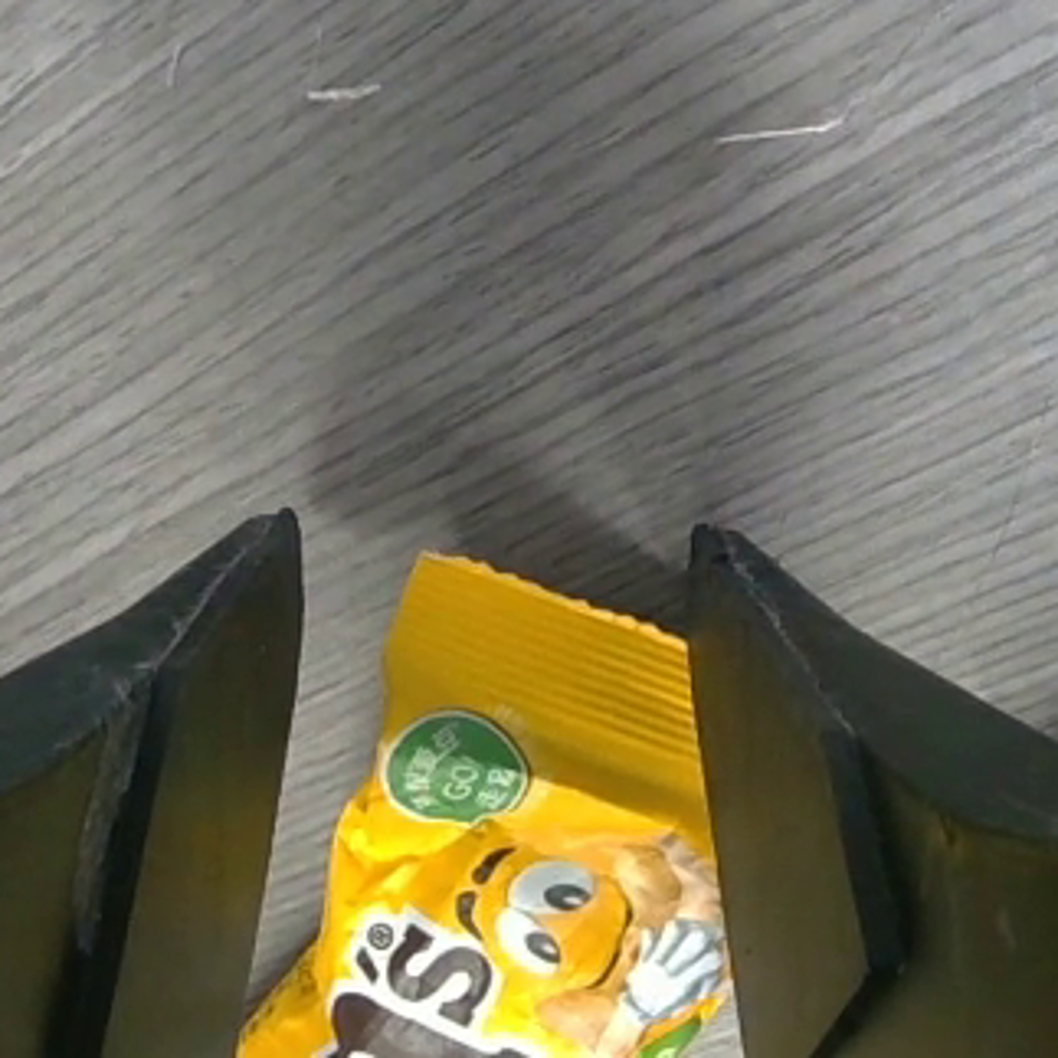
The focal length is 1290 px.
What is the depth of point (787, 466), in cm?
14.5
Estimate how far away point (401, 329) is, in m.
0.15
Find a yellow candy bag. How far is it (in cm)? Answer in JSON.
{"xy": [512, 974], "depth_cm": 14.7}
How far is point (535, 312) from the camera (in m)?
0.14
